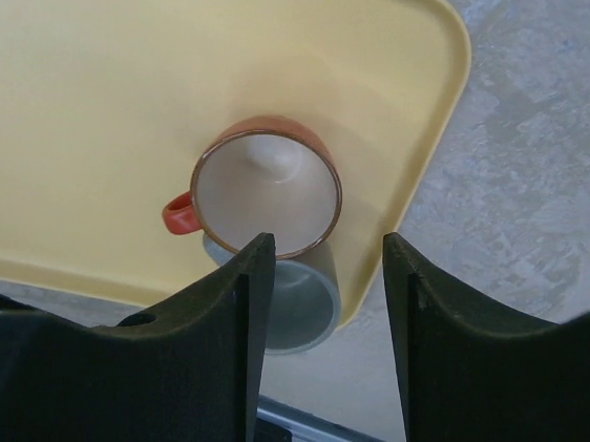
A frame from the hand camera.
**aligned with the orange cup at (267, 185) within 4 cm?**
Nope.

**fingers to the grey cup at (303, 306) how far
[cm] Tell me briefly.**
About 11 cm from the grey cup at (303, 306).

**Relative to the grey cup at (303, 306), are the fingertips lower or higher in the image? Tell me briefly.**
The fingertips are higher in the image.

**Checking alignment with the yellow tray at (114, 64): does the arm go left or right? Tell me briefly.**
The yellow tray at (114, 64)? left.

